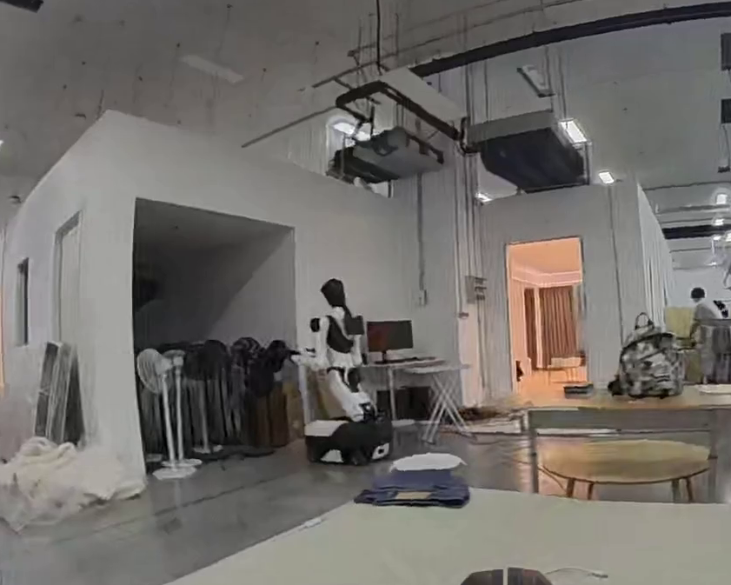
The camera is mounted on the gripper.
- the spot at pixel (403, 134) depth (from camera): 593 cm.
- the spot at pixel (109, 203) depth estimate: 396 cm.
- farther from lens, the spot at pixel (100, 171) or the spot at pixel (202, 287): The spot at pixel (202, 287).
